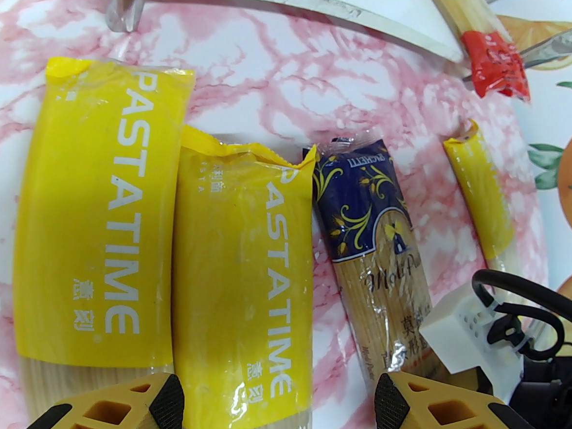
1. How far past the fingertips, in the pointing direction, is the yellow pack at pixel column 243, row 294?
6.2 centimeters
